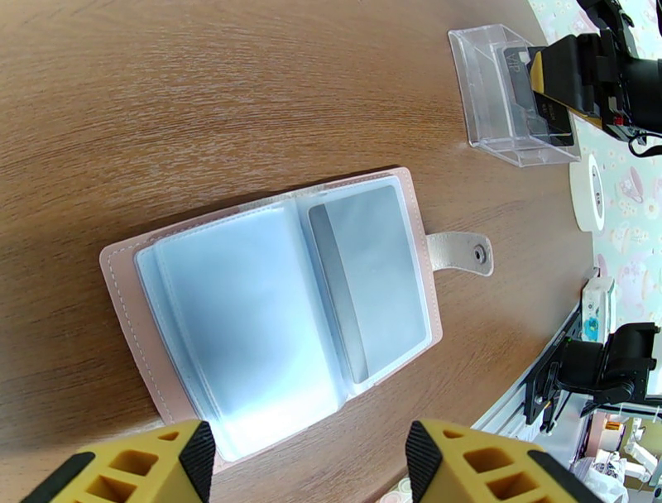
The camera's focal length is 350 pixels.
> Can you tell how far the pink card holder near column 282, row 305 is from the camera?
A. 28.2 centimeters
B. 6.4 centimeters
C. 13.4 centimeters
C. 13.4 centimeters
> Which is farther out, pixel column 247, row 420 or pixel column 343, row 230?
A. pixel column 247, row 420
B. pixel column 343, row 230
B. pixel column 343, row 230
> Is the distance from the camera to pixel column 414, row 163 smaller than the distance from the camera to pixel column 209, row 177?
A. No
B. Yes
A. No
